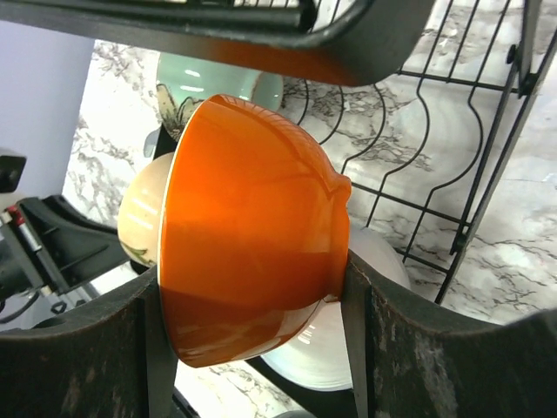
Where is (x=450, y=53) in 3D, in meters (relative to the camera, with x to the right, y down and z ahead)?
(0.128, -0.119, 0.255)

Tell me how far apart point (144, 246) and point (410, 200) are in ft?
0.71

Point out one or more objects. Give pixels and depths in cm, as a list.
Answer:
- orange bowl [253, 236]: 10.5 cm

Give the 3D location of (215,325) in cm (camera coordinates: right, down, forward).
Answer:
(-2.0, 3.5, 10.5)

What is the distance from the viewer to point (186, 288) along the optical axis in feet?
0.33

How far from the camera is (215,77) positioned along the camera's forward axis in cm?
25.0

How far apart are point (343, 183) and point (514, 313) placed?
19.1 cm

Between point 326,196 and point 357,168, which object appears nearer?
point 326,196

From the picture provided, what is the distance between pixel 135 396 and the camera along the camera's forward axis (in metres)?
0.08

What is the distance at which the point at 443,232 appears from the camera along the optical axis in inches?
10.25

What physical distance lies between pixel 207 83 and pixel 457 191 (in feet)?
0.67

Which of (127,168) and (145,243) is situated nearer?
(145,243)

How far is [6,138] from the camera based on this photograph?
1.805ft

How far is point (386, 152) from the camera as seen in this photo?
0.931 ft

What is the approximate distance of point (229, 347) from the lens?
0.366 feet

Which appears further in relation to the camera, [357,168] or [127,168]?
[127,168]

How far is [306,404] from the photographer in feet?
1.04

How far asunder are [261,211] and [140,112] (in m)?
0.44
